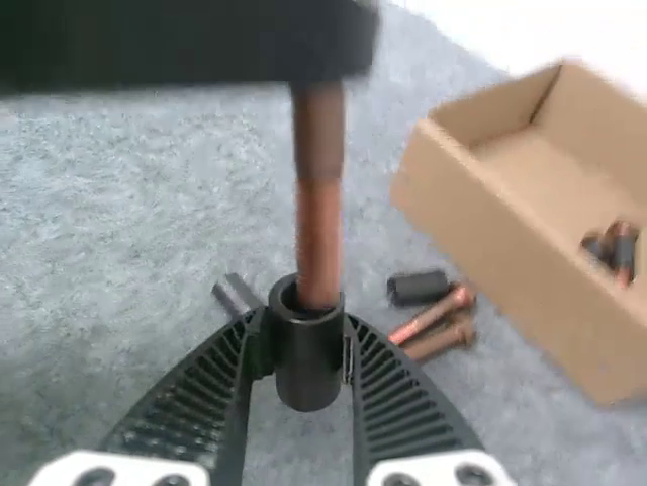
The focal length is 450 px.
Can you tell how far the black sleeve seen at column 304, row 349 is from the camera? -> Its depth is about 4.3 inches.
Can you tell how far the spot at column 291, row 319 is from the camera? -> Its depth is about 4.1 inches.
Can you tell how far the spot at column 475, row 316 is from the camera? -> Its depth is about 11.2 inches.
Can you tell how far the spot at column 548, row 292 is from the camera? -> Its depth is about 10.0 inches.
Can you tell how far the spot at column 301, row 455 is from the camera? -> Its depth is about 8.6 inches.
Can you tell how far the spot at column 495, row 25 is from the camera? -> Its depth is about 18.2 inches.
